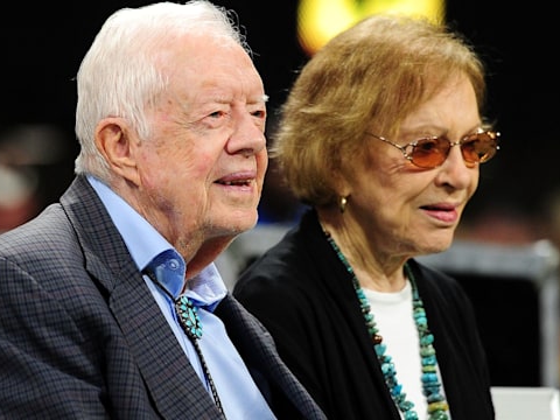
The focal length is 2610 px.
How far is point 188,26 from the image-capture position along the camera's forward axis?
475 cm

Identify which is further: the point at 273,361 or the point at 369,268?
the point at 369,268

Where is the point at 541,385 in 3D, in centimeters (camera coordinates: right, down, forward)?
(80, 54, 799)

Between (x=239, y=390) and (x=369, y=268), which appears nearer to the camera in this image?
(x=239, y=390)

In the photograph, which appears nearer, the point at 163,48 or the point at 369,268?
the point at 163,48

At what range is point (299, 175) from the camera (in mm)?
6418

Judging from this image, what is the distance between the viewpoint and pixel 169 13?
4755 mm

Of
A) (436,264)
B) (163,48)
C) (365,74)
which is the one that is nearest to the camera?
(163,48)

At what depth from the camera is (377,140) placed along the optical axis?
626 centimetres

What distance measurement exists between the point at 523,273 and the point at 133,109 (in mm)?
3568

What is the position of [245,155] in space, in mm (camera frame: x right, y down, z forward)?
(-64, -101, 4848)

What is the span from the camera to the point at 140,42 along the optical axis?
463cm

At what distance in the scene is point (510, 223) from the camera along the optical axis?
50.3 ft

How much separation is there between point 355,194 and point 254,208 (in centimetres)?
149

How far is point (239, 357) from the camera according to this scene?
512 cm

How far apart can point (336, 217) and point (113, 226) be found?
186 centimetres

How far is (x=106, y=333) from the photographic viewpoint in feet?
14.0

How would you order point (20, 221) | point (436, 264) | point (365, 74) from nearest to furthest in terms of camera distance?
point (365, 74) < point (436, 264) < point (20, 221)

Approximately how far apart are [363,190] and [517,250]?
2139 millimetres

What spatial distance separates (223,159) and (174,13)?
28 centimetres

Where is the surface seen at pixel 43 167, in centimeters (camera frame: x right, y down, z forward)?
(-142, -26, 1572)

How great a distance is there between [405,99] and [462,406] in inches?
29.1

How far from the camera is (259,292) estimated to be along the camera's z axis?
593 cm
